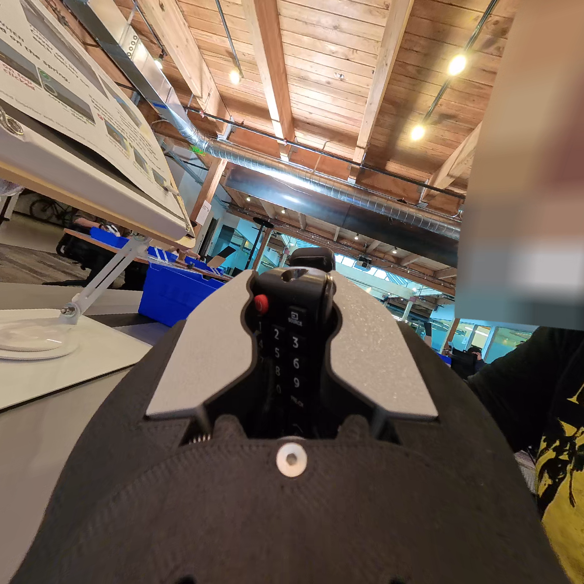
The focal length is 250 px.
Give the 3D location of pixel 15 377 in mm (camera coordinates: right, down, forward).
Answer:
(-221, 68, 195)

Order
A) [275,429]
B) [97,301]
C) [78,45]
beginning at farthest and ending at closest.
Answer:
[97,301]
[78,45]
[275,429]

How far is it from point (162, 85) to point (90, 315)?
4.159 meters

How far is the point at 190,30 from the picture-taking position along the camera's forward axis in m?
3.034

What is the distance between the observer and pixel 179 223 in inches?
12.24

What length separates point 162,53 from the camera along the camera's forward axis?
3.363 metres

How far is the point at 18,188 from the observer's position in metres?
0.171

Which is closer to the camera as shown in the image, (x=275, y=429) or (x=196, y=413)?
(x=196, y=413)

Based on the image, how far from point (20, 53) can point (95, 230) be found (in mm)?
2519

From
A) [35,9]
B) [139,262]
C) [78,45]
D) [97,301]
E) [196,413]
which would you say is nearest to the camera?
[196,413]

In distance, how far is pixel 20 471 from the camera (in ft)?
0.449

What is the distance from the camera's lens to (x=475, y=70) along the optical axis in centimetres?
227.7

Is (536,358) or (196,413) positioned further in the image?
(536,358)

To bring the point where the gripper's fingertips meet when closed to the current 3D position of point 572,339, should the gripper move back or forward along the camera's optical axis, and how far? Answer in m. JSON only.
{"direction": "forward", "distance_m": 0.171}

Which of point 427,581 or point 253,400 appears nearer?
point 427,581

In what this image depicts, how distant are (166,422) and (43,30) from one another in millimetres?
386

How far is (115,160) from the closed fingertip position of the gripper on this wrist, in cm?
24.6

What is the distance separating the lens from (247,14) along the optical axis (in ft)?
7.250

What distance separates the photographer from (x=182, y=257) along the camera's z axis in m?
3.548

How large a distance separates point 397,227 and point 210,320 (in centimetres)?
482.2

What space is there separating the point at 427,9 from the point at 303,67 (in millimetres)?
1388

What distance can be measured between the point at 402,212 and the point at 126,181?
4226 millimetres

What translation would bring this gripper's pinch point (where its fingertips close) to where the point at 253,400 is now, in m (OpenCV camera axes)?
(-0.012, 0.043, -0.069)

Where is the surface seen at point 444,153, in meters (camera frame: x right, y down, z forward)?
(2.103, -1.902, 3.372)

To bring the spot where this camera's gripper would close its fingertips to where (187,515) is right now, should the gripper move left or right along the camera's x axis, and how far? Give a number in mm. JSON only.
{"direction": "left", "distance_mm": 19}

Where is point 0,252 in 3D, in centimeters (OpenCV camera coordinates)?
(-376.5, -50.8, 316.1)

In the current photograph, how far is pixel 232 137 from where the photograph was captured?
14.947 feet
